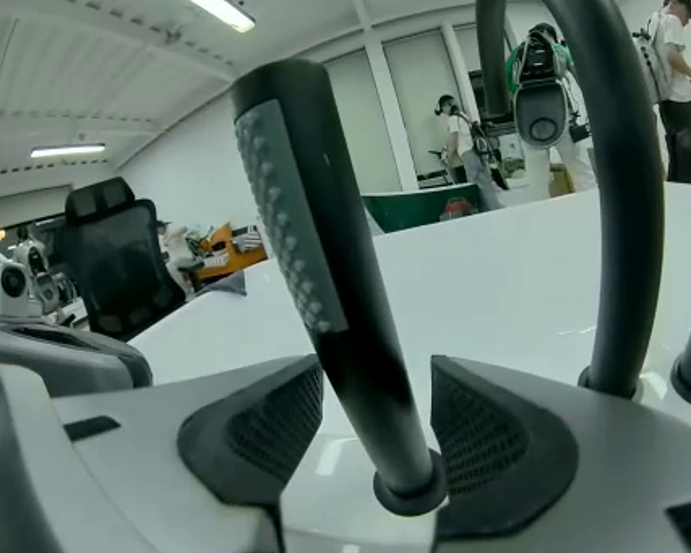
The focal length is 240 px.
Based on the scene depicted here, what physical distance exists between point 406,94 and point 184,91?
3275 millimetres

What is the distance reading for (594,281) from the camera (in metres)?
0.575

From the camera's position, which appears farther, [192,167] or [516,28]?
[192,167]

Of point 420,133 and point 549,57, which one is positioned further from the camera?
point 420,133

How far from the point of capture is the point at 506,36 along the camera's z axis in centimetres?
181.0

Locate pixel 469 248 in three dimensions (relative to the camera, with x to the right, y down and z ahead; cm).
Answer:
(38.3, -7.8, 69.6)

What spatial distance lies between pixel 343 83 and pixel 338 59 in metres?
0.366

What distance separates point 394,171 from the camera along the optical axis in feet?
9.725

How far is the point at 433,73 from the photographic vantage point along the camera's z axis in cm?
231.2

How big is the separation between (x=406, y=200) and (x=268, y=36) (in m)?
2.691

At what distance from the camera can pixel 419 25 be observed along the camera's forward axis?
6.527 feet

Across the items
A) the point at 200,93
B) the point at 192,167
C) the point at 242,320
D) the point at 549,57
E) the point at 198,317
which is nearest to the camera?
the point at 198,317

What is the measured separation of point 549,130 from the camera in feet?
3.309

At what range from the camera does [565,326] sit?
63.8 centimetres

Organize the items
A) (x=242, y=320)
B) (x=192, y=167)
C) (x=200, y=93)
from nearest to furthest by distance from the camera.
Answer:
1. (x=242, y=320)
2. (x=200, y=93)
3. (x=192, y=167)

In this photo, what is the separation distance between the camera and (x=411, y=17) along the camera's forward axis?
195.9cm

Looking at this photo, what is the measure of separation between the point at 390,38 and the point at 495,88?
3473mm

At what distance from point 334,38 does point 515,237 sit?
11.316 ft

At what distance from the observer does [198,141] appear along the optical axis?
3.380 m

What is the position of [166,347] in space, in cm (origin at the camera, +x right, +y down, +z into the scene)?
(-42.0, 17.8, 51.8)

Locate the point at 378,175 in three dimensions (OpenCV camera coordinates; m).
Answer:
(0.431, -1.335, 3.047)

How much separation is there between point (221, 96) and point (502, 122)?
4.152m

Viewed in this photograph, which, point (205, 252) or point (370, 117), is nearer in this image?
point (370, 117)
